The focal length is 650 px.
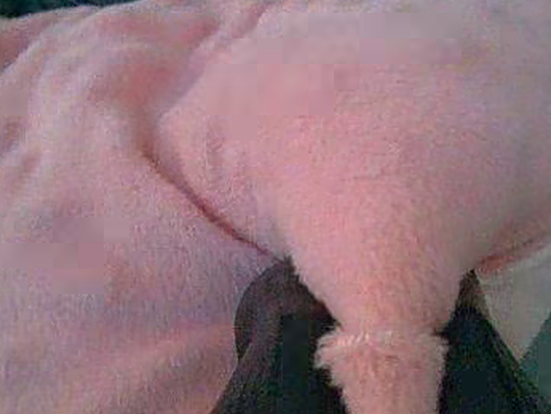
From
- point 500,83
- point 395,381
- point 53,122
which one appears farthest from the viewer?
point 53,122

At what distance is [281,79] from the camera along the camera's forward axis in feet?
0.32

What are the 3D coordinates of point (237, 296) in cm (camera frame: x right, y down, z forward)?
(-0.6, 1.4, 10.1)

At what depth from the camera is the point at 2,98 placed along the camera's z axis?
0.476 feet

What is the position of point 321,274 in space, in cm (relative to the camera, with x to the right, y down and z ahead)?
(0.5, 0.7, 7.0)

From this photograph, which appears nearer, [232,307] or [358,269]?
[358,269]

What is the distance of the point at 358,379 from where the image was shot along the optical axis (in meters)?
0.06

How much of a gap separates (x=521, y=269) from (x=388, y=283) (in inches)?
2.00

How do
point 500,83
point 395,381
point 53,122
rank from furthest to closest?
point 53,122 > point 500,83 > point 395,381

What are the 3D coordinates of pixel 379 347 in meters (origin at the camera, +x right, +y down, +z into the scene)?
(0.010, 0.014, 0.062)

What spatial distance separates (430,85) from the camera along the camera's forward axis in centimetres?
8.3

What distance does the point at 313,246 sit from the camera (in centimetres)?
7.3

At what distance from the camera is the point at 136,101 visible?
0.13 m

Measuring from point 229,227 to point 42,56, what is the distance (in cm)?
8.0

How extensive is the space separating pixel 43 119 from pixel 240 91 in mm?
49

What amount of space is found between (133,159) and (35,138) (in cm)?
2.8

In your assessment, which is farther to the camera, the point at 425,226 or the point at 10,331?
the point at 10,331

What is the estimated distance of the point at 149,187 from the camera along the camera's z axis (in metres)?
0.11

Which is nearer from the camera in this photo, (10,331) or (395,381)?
(395,381)

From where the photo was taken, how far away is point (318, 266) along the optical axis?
7.1 centimetres

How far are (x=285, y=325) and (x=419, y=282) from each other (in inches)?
0.57

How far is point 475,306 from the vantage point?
0.07 meters
